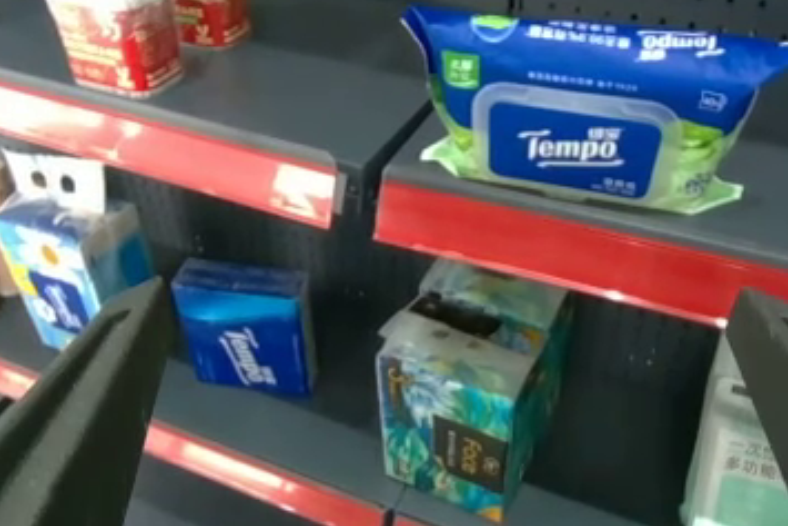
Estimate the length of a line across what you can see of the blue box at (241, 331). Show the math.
True size ≈ 13.2 cm
Opposite edges: (235, 385), (249, 264)
Apparent size = √((249 − 235)² + (385 − 264)²) = 122 px
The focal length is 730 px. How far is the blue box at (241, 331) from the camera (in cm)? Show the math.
Distance = focal length × true size / apparent size = 730 × 13.2 / 122 = 79.0 cm
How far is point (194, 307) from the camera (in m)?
0.717
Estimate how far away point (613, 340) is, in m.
0.809
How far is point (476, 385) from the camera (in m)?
0.578
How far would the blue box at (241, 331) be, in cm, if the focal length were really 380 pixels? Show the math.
Distance = focal length × true size / apparent size = 380 × 13.2 / 122 = 41.1 cm
